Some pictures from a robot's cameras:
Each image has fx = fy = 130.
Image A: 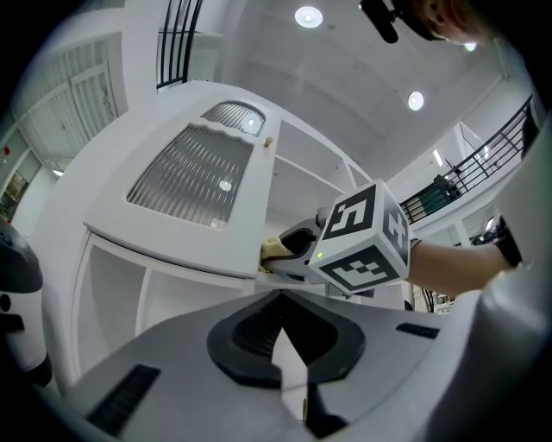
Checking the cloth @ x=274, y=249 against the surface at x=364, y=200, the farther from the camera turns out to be the cloth @ x=274, y=249.
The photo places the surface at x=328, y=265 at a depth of 4 inches.
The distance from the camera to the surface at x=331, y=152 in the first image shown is 24 inches.
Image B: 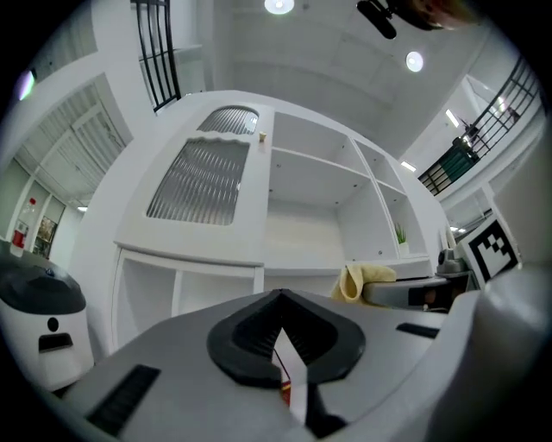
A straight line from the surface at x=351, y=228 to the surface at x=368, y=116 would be 167 inches long.
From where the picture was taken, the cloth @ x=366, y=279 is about 6 inches away.
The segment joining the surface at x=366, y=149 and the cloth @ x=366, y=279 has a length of 30 inches.
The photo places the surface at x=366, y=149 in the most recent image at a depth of 23 inches.
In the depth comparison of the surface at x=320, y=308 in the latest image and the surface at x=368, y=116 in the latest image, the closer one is the surface at x=320, y=308 in the latest image.
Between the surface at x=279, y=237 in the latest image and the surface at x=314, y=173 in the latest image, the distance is 10 inches.
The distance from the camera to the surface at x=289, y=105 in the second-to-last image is 105 inches.
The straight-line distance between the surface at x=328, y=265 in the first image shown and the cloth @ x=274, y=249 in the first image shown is 4 inches.
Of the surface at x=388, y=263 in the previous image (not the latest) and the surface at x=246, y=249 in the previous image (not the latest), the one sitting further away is the surface at x=246, y=249 in the previous image (not the latest).
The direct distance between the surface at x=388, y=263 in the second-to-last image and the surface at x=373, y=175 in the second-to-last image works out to 198 inches.
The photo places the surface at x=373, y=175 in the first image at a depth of 144 inches.
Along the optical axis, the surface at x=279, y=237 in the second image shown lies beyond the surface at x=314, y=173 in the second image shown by 3 inches.
